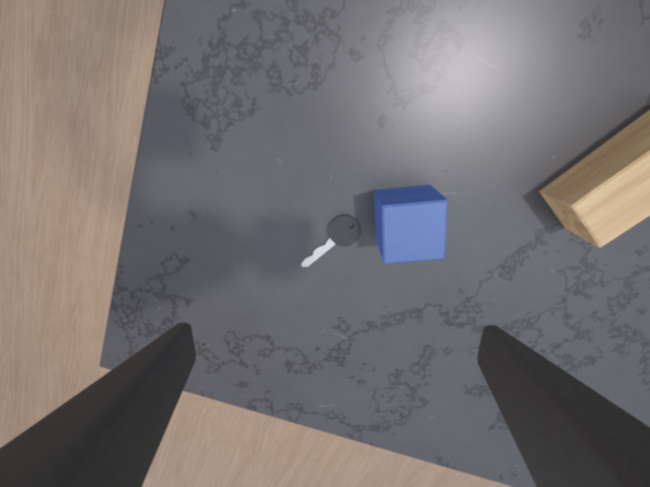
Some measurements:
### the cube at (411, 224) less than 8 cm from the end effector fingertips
No.

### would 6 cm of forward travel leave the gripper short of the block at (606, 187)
Yes.

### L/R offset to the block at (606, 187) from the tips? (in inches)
Right by 6.6 in.

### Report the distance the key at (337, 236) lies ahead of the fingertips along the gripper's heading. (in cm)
15.3 cm.

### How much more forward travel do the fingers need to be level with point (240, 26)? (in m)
0.156 m.

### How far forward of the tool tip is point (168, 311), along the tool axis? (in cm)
15.7 cm.

